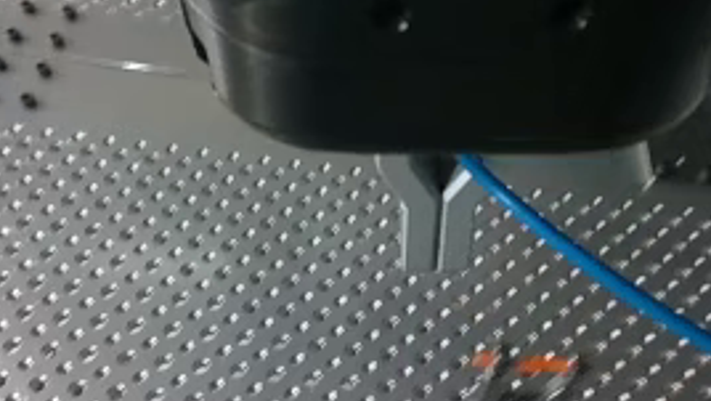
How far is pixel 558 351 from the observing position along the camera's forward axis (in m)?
0.455

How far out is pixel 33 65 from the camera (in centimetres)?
56.2

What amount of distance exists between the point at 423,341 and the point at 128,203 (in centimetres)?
19.8

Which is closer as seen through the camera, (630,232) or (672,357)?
(672,357)

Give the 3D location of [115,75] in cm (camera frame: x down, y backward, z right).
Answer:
(-8.6, -56.3, -16.5)

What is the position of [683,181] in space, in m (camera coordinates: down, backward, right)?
(-0.012, -0.538, 0.220)

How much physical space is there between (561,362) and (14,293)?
30.8cm

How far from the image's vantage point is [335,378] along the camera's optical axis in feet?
1.430

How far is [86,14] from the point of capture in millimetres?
598

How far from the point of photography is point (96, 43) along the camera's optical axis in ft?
1.901

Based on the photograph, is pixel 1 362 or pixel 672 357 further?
pixel 672 357

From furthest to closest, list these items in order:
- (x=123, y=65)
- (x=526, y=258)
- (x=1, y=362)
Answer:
1. (x=123, y=65)
2. (x=526, y=258)
3. (x=1, y=362)

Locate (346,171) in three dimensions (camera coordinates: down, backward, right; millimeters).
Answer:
(-19, -526, -6)

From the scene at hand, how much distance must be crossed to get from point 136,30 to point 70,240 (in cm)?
18.5

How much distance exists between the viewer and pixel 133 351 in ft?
1.433

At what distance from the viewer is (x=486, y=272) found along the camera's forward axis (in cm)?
48.5

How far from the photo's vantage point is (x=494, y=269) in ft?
1.596

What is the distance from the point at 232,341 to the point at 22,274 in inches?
4.94

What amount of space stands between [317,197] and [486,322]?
5.21 inches

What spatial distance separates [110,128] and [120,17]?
11.0 centimetres

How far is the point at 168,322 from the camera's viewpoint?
45.0 centimetres

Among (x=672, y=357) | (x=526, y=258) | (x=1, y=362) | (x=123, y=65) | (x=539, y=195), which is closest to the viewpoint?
(x=1, y=362)

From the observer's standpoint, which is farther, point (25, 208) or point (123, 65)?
point (123, 65)
